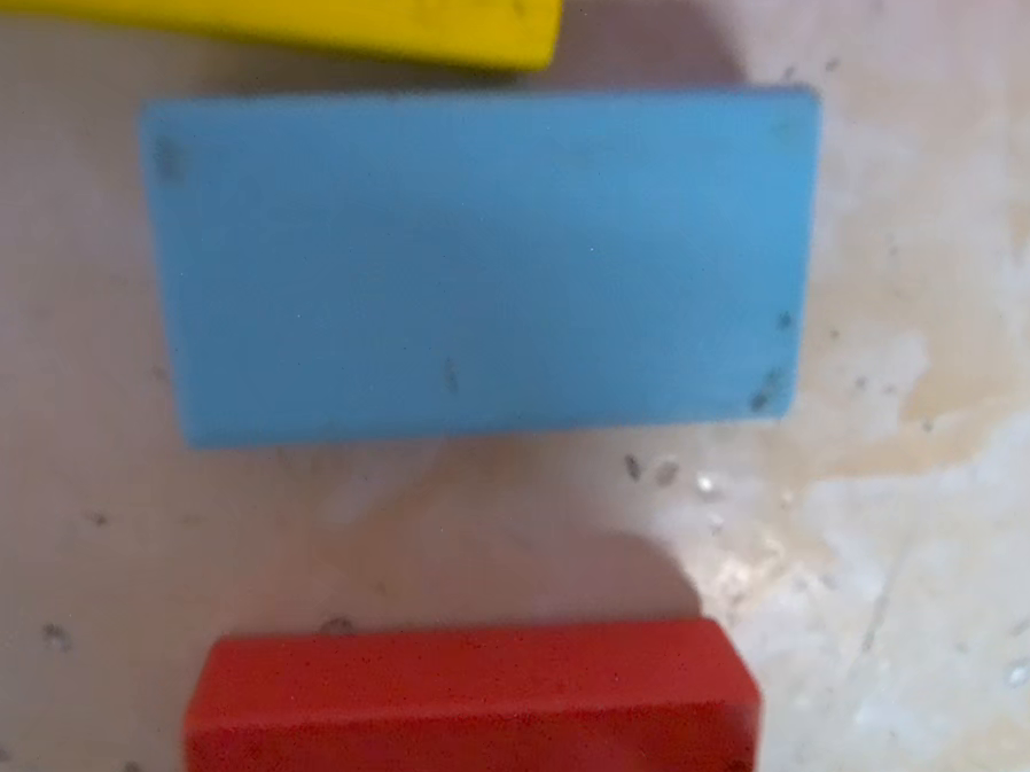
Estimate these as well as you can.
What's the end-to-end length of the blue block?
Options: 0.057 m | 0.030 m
0.057 m
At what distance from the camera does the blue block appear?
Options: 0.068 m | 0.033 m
0.068 m
